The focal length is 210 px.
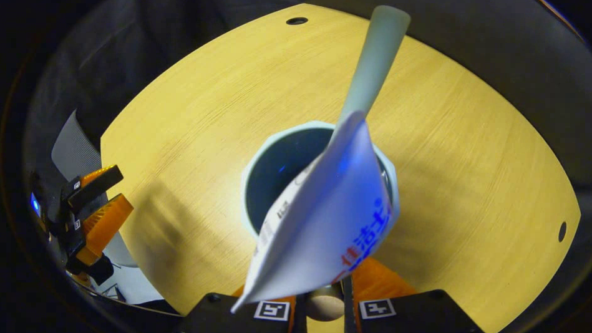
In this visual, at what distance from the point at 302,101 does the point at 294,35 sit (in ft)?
0.873

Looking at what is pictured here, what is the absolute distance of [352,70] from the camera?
336mm

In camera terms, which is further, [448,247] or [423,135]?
[423,135]

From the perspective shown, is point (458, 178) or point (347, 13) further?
point (347, 13)

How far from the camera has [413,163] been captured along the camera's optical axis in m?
0.253

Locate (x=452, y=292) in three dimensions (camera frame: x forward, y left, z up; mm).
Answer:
(165, -216, -216)

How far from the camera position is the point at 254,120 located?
33.3 centimetres

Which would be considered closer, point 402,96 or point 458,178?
point 458,178

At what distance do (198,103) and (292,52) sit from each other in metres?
0.242

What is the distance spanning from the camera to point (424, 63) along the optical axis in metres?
0.313

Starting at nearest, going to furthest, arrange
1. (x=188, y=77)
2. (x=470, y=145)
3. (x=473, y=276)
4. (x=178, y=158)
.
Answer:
(x=473, y=276)
(x=470, y=145)
(x=178, y=158)
(x=188, y=77)

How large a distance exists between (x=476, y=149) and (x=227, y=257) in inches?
17.66

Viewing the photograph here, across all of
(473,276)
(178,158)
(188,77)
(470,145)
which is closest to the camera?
(473,276)

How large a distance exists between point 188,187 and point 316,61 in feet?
1.205

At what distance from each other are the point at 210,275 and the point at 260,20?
758mm

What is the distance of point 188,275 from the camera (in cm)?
26.4

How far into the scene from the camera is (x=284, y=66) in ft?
1.212

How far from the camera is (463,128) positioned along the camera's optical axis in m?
0.251

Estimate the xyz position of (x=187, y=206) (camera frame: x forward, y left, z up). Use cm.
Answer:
(30.3, 18.9, -7.7)

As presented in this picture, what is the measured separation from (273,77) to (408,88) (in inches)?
10.32

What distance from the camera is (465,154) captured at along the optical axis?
235 millimetres

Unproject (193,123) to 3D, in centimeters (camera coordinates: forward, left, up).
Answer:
(36.0, 21.2, 9.6)

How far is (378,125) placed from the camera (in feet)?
0.937
